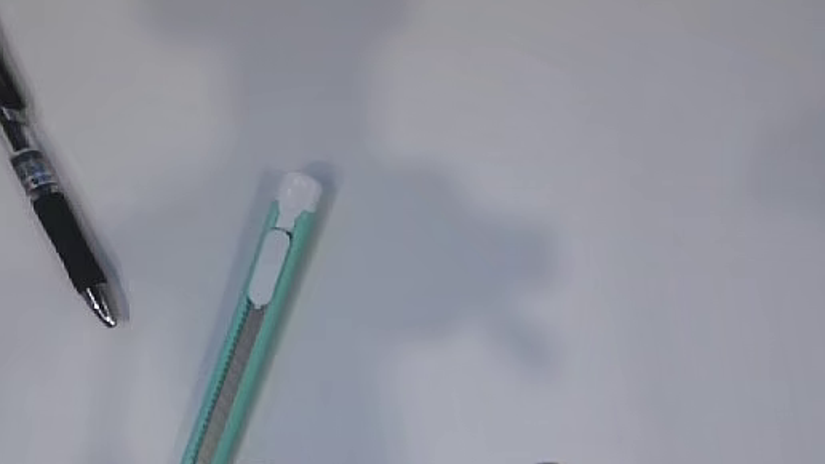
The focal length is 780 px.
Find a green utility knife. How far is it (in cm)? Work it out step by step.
Position in the image: (237, 375)
Edge pixels: (229, 332), (272, 346)
Size in pixels = √((272 - 229)² + (346 - 332)²) = 45 px
Real size ≈ 1.6 cm
Depth = focal length · real size / size in pixels = 780 · 1.6 / 45 = 27.7 cm
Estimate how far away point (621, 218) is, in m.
0.289
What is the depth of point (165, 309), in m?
0.301
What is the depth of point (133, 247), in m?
0.302
